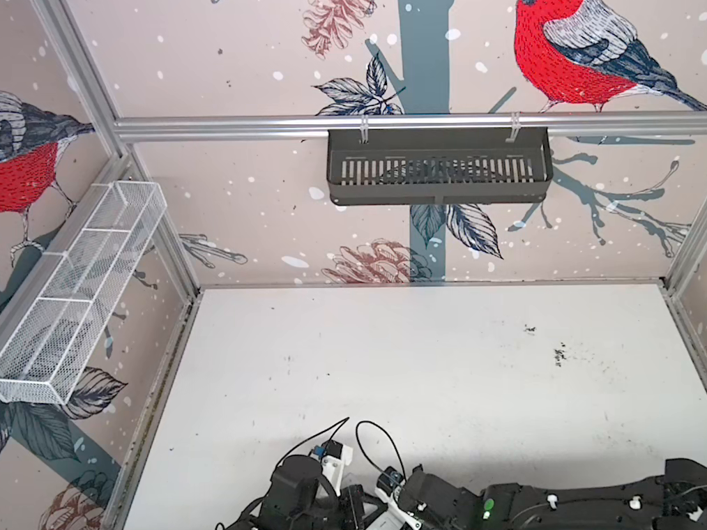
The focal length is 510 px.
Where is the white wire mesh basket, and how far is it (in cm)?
(44, 352), 72.9 cm
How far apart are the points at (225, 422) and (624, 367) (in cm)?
84.2
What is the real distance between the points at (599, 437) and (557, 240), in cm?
47.7
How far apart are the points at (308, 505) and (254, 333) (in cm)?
57.0
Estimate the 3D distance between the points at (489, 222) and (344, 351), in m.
0.446
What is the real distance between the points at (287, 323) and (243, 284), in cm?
20.3
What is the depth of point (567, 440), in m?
0.973
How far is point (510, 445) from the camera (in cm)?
97.2
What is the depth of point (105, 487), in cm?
95.1
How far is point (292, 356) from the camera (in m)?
1.114
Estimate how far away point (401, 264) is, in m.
1.259
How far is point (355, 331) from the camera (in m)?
1.160
